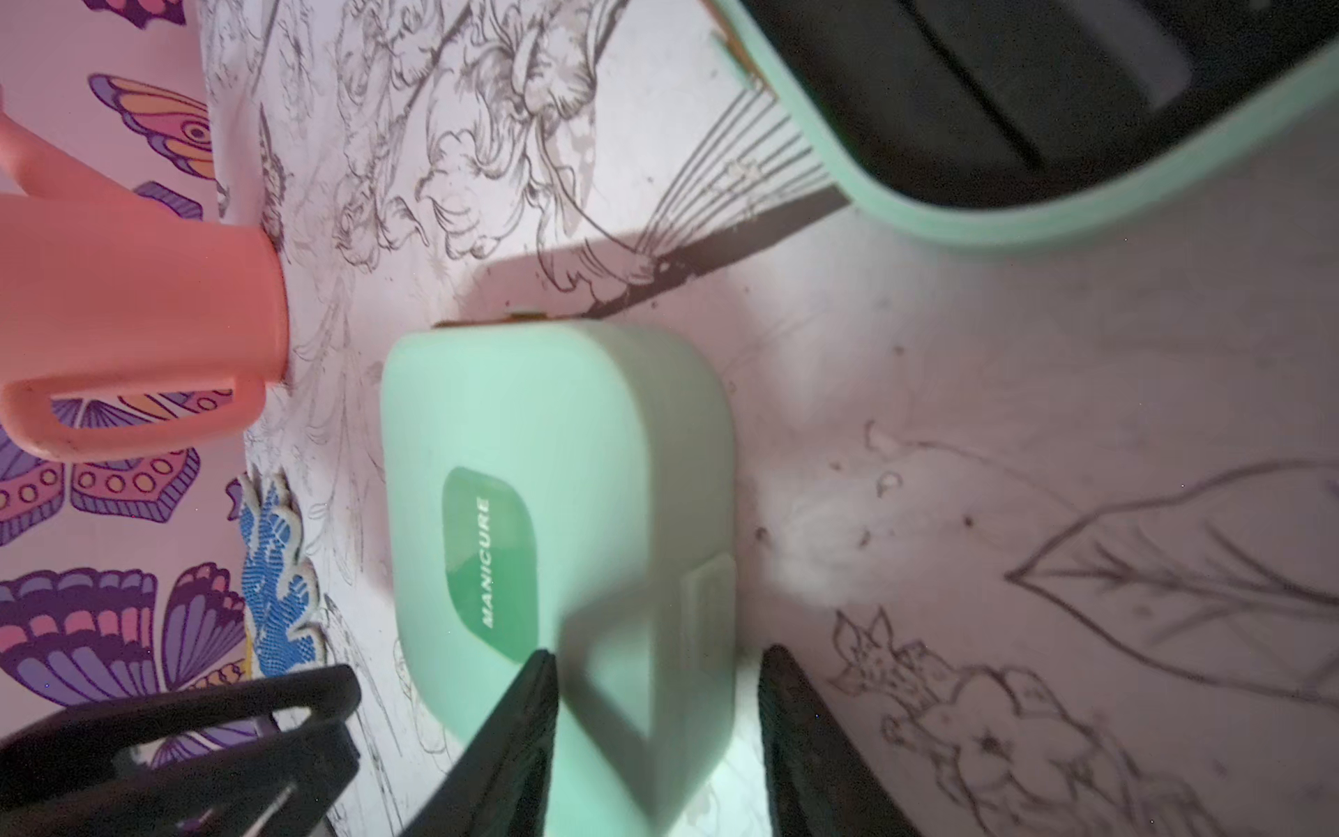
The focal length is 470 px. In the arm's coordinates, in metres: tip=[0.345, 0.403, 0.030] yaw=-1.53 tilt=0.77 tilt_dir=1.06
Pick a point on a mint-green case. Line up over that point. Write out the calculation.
Mint-green case: pixel (560, 437)
Where the gripper would land: (661, 677)
Error right in the picture ≈ -0.014 m
Error up in the picture ≈ 0.046 m
Picture right, in the arm's axes = (cos(yaw), sin(yaw)) = (cos(-1.53), sin(-1.53)) = (0.041, -0.999)
Picture up, in the arm's axes = (-sin(yaw), cos(yaw)) = (0.999, 0.041)
Move = error right × picture right + error up × picture up = -0.014 × (0.041, -0.999) + 0.046 × (0.999, 0.041) = (0.045, 0.016) m
New position = tip + move = (0.345, 0.403) + (0.045, 0.016) = (0.390, 0.419) m
Distance to move = √(0.045² + 0.016²) = 0.048 m
Lined up before the move (within 0.02 m)? 0.048 ≥ 0.02, so no
